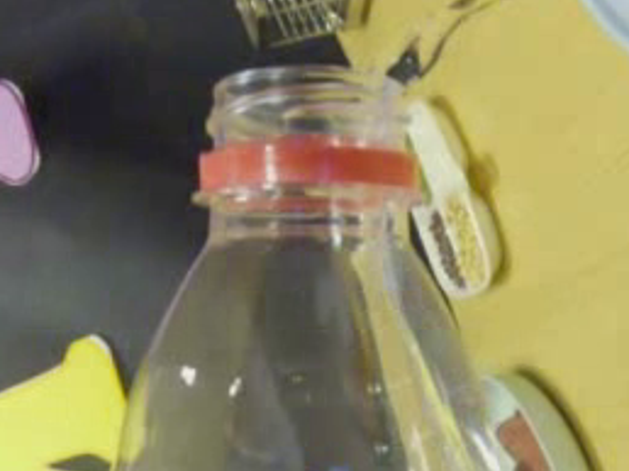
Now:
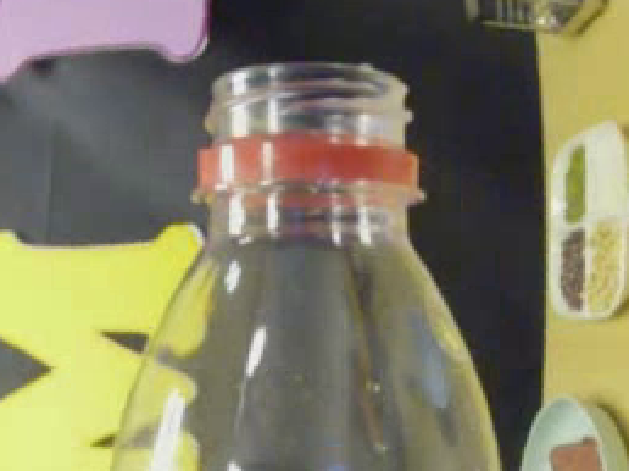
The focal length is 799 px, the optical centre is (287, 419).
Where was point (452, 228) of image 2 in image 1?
hidden
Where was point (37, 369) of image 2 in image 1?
out of view
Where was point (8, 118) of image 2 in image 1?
out of view
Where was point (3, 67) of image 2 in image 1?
out of view
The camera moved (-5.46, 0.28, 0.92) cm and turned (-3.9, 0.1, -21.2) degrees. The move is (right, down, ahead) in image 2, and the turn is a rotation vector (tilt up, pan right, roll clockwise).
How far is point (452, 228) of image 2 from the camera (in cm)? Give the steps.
Match in image 1: hidden, so can't triangulate
Estimated depth ≈ 78.3 cm
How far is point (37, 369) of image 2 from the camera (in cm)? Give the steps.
Match in image 1: out of view, so can't triangulate
Estimated depth ≈ 86.2 cm
